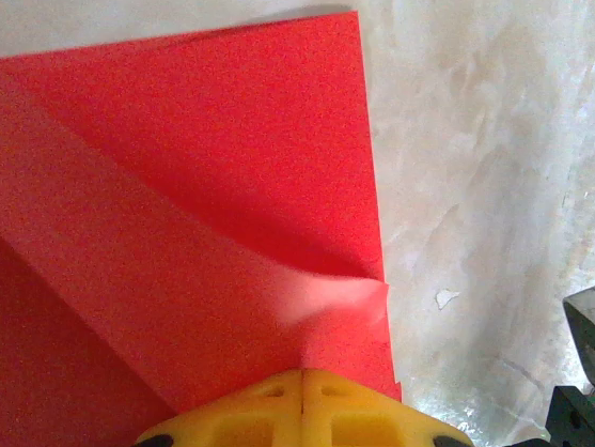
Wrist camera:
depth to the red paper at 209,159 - 6.9 cm
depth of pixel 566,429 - 16.8 cm
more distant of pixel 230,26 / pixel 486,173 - pixel 486,173
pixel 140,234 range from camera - 6.3 cm
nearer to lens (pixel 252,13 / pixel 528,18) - pixel 252,13
